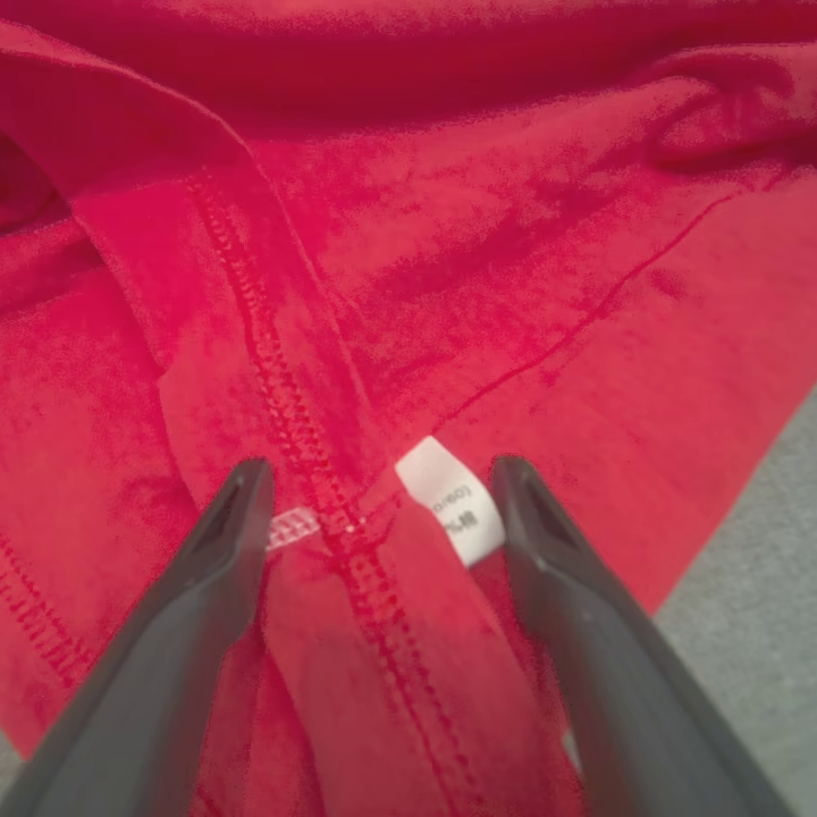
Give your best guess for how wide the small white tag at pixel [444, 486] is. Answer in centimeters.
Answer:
roughly 1 centimeter
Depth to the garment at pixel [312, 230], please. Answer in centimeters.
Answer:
13 centimeters, roughly.
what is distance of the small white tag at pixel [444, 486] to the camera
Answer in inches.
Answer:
Its depth is about 4 inches.
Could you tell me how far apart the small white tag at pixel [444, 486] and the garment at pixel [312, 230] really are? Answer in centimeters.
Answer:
About 7 centimeters.
